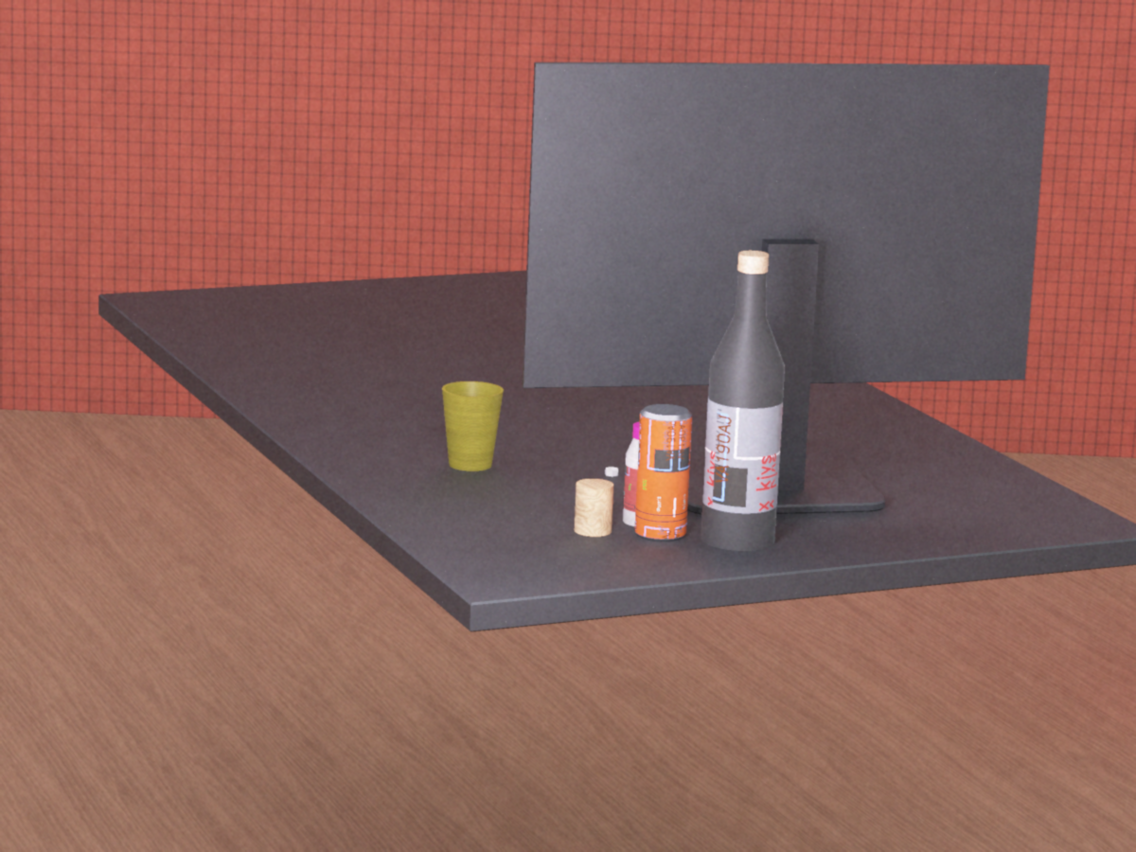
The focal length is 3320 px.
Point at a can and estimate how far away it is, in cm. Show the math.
Position in the image: (663, 472)
Edges: (660, 541), (666, 404)
Size in pixels = sqrt((666 - 660)^2 + (541 - 404)^2) = 137 px
Actual size ≈ 14.1 cm
Distance from the camera = focal length * actual size / size in pixels = 3320 * 14.1 / 137 = 341.7 cm
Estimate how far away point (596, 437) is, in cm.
377.0
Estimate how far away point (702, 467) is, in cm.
363.5
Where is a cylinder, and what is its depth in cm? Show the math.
Position in the image: (594, 507)
Edges: (592, 536), (595, 479)
Size in pixels = sqrt((595 - 592)^2 + (536 - 479)^2) = 57 px
Actual size ≈ 5.8 cm
Distance from the camera = focal length * actual size / size in pixels = 3320 * 5.8 / 57 = 337.8 cm
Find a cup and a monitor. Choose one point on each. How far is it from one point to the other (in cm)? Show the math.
Cup: pixel (471, 423), depth ≈ 359.9 cm
Monitor: pixel (803, 182), depth ≈ 350.0 cm
Offset in the image plane ≈ 43.4 cm
Depth offset = 359.9 - 350.0 = 9.9 cm
Distance = sqrt(offset in the image plane^2 + depth offset^2) = sqrt(43.4^2 + 9.9^2) = 44.5 cm
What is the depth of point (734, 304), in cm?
352.0
